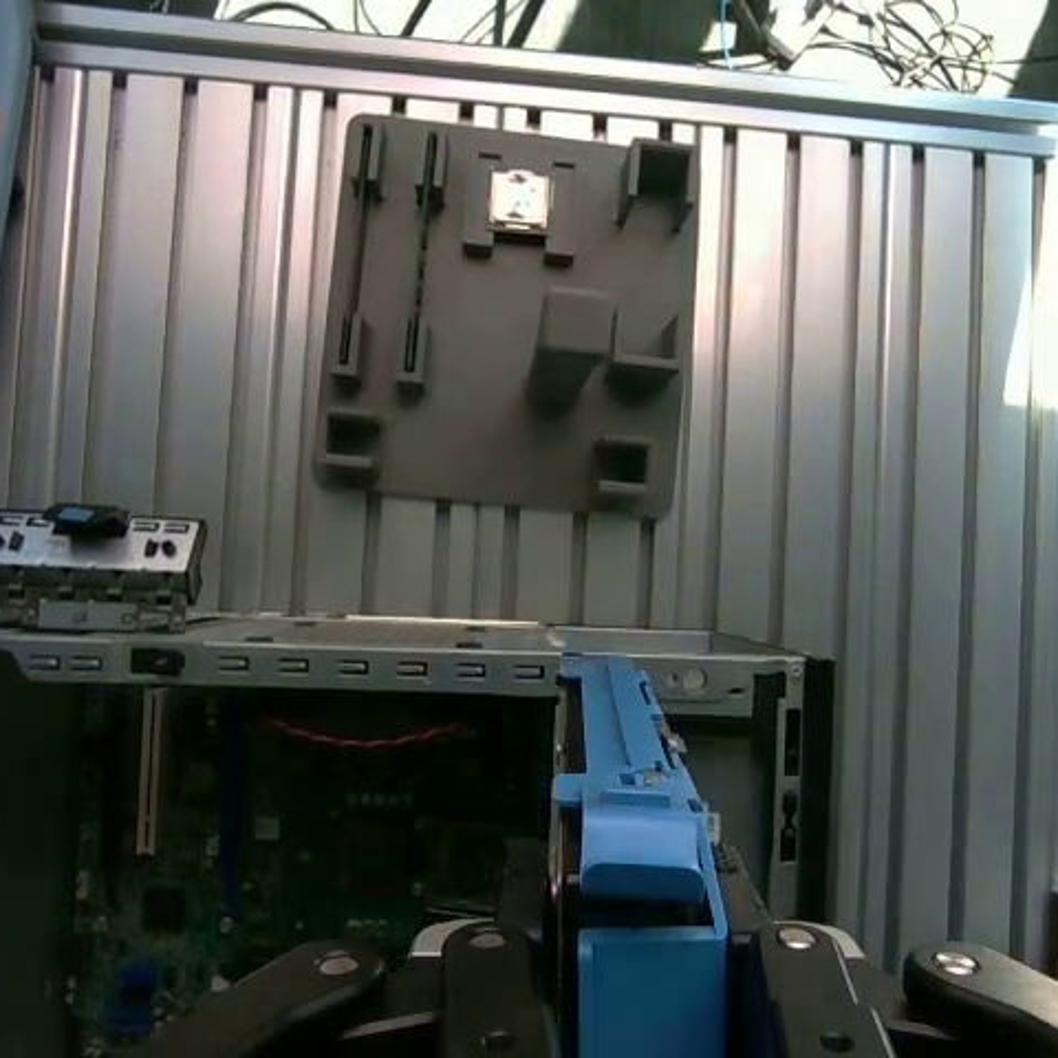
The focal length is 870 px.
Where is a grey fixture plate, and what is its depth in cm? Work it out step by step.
Pixel: (510, 309)
Opposite edges: (496, 503), (526, 131)
Apparent span = √((526 − 496)² + (503 − 131)²) = 373 px
Physical span ≈ 21.7 cm
Depth = focal length × physical span ÷ apparent span = 870 × 21.7 ÷ 373 = 50.6 cm
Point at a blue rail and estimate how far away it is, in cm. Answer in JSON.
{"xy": [629, 818], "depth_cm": 12.6}
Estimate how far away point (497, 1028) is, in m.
0.090
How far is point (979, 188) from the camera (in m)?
0.542
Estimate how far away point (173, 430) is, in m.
0.496
